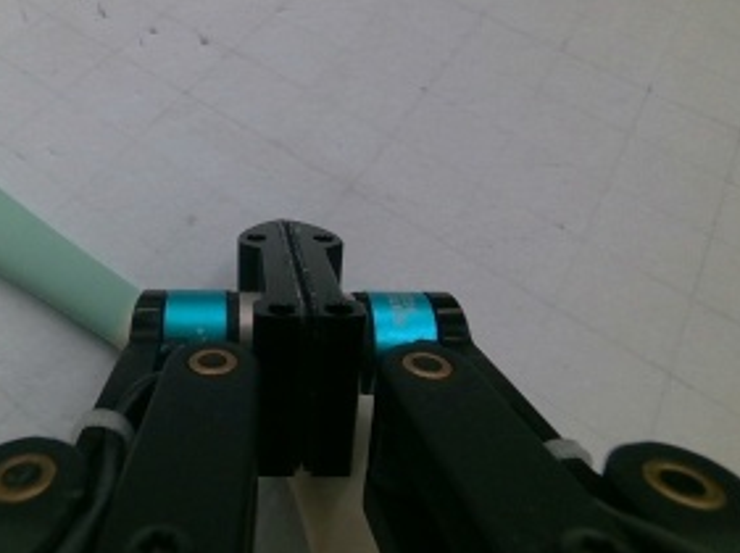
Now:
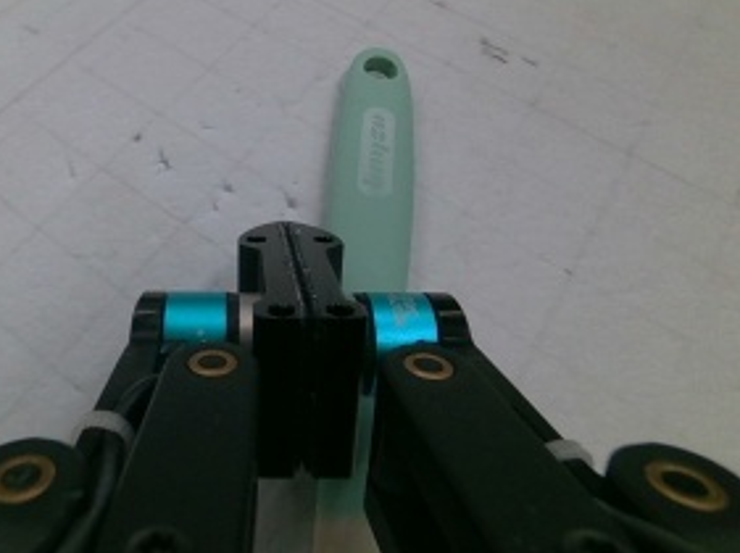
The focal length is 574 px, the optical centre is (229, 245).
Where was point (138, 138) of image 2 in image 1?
out of view
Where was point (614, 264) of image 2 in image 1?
[463, 85]
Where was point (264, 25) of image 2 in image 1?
out of view
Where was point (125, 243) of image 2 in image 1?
[66, 64]
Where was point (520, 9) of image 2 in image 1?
out of view
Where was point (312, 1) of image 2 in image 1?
out of view
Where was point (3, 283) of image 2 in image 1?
out of view
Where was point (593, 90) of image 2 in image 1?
out of view
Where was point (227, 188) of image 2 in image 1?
[153, 30]
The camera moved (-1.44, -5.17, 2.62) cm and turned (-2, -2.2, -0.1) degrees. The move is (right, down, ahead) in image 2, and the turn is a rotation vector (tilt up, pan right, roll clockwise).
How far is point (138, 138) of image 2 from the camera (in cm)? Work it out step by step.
In image 1: out of view, so can't triangulate
Depth by eye: about 13.5 cm
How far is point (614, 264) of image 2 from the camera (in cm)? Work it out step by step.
In image 1: (463, 85)
Lens distortion: small
With the camera's turn undone = (463, 85) rotated by (2, 2.2, 0.1) degrees = (492, 61)
Disparity in y = 61 - 264 = -203 px
Pixels from centre = 61 - 245 = -184 px
Depth = (focal length * move down - pixels from centre * move ahead) / disparity = (574 * (-5.17) - (-184) * 2.62) / (-203) = (-2967.58 - (-482.08)) / (-203) = -2485.5 / (-203) = 12.2 cm
